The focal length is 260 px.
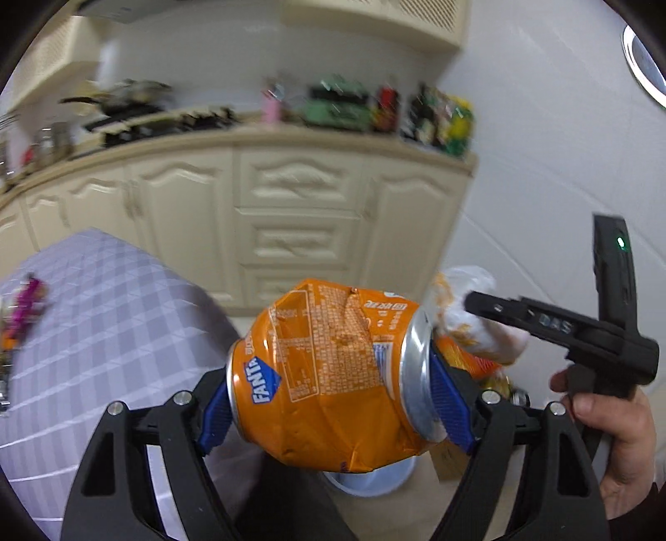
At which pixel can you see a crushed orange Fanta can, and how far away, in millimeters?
(328, 374), 88 millimeters

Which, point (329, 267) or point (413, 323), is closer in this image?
point (413, 323)

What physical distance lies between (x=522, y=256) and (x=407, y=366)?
0.750m

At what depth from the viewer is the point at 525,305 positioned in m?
0.132

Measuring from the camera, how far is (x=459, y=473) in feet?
1.802

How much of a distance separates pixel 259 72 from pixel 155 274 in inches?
46.36

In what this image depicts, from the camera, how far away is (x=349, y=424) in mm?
83

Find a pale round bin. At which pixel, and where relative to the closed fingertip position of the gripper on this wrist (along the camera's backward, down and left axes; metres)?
[366, 480], offset (-0.455, 0.570, -0.097)

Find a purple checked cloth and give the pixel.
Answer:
[83, 333]

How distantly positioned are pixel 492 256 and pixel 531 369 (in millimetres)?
390

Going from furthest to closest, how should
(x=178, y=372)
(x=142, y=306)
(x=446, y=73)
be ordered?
(x=446, y=73), (x=142, y=306), (x=178, y=372)

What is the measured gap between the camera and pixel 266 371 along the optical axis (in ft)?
0.280

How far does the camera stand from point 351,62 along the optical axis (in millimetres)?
906

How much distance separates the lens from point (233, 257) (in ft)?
2.892

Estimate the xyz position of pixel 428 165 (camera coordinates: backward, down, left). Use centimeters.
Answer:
(-76.5, -38.1, -31.7)

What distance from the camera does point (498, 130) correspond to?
24.29 inches

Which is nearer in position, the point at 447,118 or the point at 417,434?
the point at 417,434

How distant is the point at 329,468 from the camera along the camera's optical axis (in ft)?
0.262

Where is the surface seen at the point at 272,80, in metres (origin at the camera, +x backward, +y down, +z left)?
(-0.919, -0.937, 0.292)

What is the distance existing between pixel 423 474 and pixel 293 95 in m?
1.661
